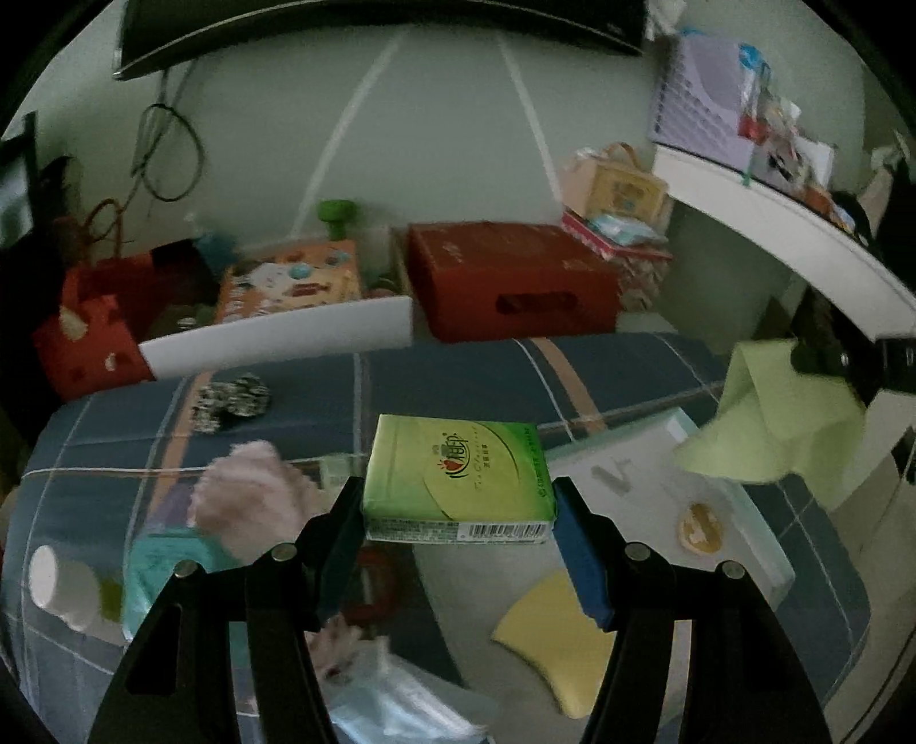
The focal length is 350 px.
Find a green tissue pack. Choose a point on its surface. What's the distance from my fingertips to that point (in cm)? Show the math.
Where the fingertips would meet: at (455, 486), depth ≈ 13.1 cm
Green tissue pack: at (440, 479), depth ≈ 11.2 cm
Ahead = object depth - fingertip depth = 11.2 - 13.1 = -1.9 cm
Right of the fingertips ≈ -0.5 cm
Down from the fingertips ≈ -0.7 cm
Straight-line distance = √(ahead² + right² + down²) = √((-1.9)² + (-0.5)² + (-0.7)²) = 2.1 cm
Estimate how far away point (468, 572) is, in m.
0.23
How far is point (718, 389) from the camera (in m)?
0.39
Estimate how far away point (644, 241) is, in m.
0.58
